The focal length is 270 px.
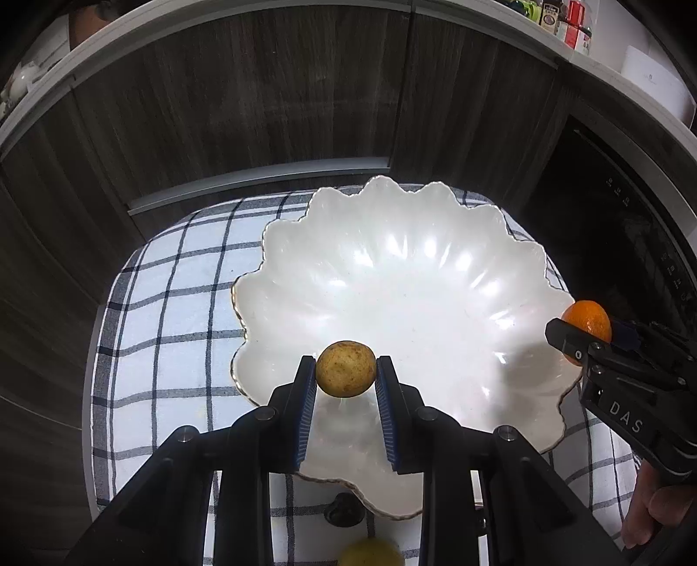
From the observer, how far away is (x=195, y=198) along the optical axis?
18.20 inches

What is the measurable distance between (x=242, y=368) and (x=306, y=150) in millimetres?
432

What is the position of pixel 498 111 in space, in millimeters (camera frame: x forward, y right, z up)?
(391, 318, 386)

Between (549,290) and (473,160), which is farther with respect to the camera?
(473,160)

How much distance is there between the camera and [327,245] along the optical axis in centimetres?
25.1

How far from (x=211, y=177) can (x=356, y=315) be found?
1.384 ft

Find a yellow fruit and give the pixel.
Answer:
(370, 553)

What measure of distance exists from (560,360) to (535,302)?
2.59 inches

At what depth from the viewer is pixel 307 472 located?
0.124 meters

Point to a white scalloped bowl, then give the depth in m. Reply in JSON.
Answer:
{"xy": [414, 278], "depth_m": 0.266}

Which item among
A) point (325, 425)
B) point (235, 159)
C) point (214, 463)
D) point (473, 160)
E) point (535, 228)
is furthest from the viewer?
point (535, 228)

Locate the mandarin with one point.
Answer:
[587, 320]

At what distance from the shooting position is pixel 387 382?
0.318 feet

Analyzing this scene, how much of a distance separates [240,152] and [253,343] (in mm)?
405

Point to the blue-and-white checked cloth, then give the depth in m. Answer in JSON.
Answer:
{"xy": [174, 304], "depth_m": 0.241}

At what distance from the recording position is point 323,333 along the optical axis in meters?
0.231

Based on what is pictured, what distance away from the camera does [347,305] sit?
0.248 metres

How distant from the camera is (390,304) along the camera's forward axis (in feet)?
0.821

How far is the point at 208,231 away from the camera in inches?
11.65

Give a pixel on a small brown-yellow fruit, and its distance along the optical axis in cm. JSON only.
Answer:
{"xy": [346, 368], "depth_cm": 10.6}

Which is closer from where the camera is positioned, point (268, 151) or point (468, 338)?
point (468, 338)

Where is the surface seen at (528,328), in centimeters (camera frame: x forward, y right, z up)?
(21.5, 17.7, -3.2)
